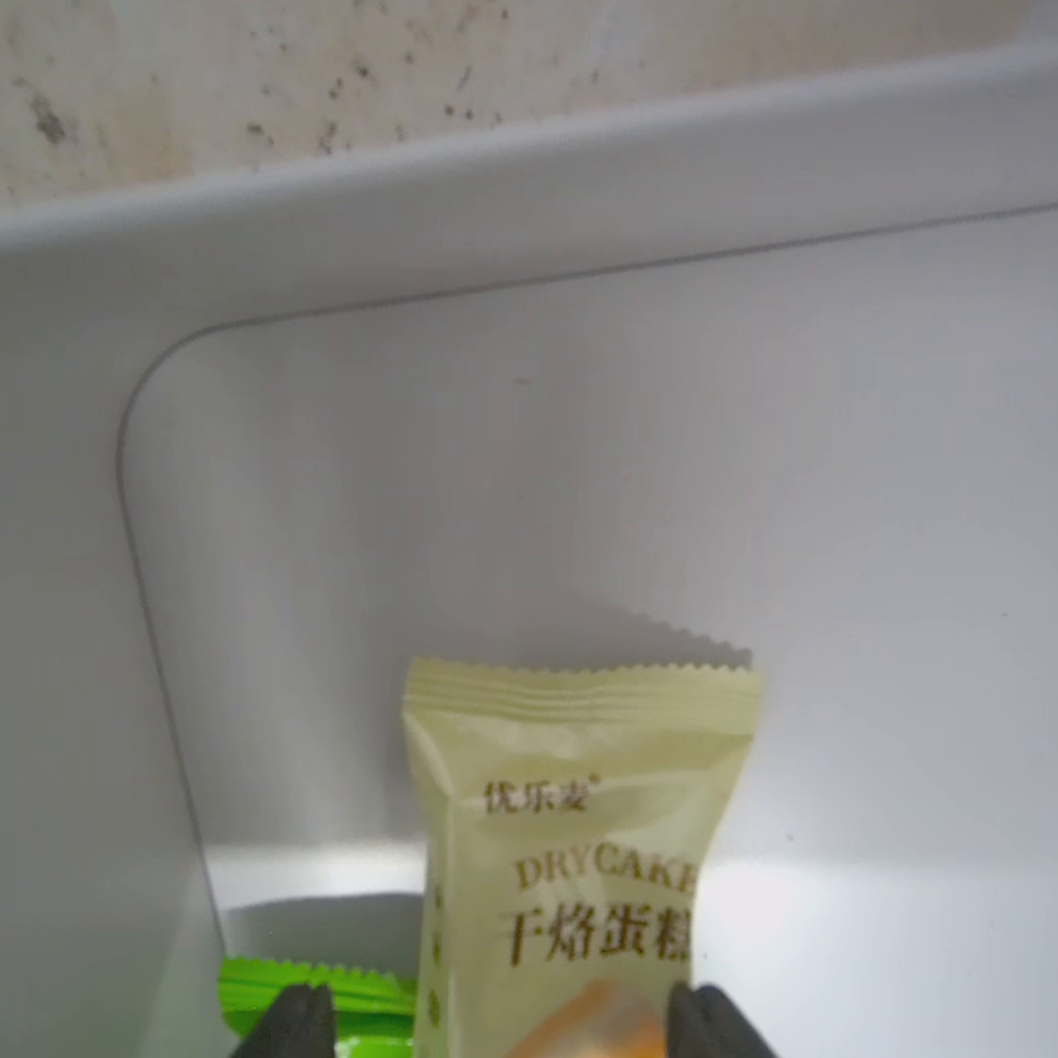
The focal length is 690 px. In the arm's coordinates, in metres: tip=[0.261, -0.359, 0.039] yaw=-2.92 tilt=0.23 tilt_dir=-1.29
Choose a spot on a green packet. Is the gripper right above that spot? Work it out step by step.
Green packet: pixel (372, 999)
Going straight down, the gripper lands at: (469, 984)
Offset right in the image ≈ -0.017 m
Offset up in the image ≈ -0.015 m
Image right, in the arm's axes = (cos(yaw), sin(yaw)) = (cos(-2.92), sin(-2.92)) = (-0.976, -0.220)
Image up, in the arm's axes = (-sin(yaw), cos(yaw)) = (0.220, -0.976)
Move = offset right * image right + offset up * image up = -0.017 * (-0.976, -0.220) + (-0.015) * (0.220, -0.976) = (0.013, 0.018) m
Goal = tip + move = (0.261, -0.359) + (0.013, 0.018) = (0.274, -0.341) m
Length of the move = sqrt(0.013^2 + 0.018^2) = 0.022 m
Lined up (within 0.02 m)? 0.022 >= 0.02, so no
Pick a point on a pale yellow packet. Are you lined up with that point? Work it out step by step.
Pale yellow packet: pixel (576, 773)
Going straight down, the gripper lands at: (469, 984)
Offset right in the image ≈ 0.015 m
Offset up in the image ≈ 0.025 m
Image right, in the arm's axes = (cos(yaw), sin(yaw)) = (cos(-2.92), sin(-2.92)) = (-0.976, -0.220)
Image up, in the arm's axes = (-sin(yaw), cos(yaw)) = (0.220, -0.976)
Move = offset right * image right + offset up * image up = 0.015 * (-0.976, -0.220) + 0.025 * (0.220, -0.976) = (-0.009, -0.028) m
Goal = tip + move = (0.261, -0.359) + (-0.009, -0.028) = (0.252, -0.387) m
Length of the move = sqrt((-0.009)^2 + (-0.028)^2) = 0.029 m
Lined up (within 0.02 m)? 0.029 >= 0.02, so no
